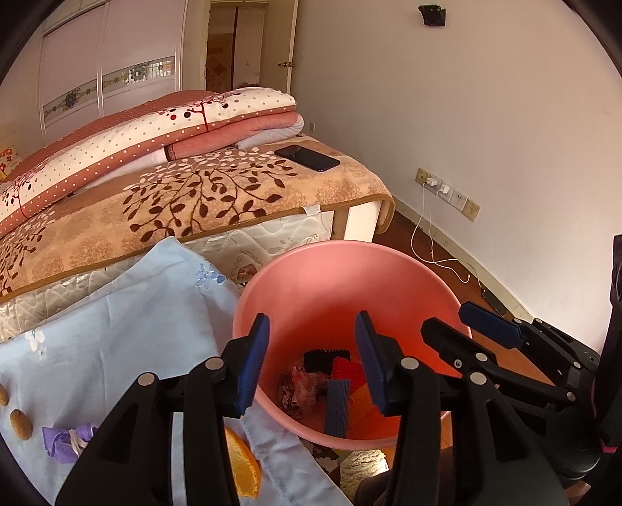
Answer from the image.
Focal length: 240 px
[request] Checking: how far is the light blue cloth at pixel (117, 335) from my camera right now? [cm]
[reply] 18.3 centimeters
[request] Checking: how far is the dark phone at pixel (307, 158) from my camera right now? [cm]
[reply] 51.1 centimeters
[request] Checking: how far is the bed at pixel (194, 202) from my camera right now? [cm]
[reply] 37.3 centimeters
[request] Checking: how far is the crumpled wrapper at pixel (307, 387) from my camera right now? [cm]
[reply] 28.6 centimeters
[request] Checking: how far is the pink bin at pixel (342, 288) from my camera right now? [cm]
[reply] 30.9 centimeters
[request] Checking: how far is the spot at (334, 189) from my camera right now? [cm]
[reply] 47.0 centimeters
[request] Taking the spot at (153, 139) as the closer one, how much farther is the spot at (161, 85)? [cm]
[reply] 110.9 centimeters
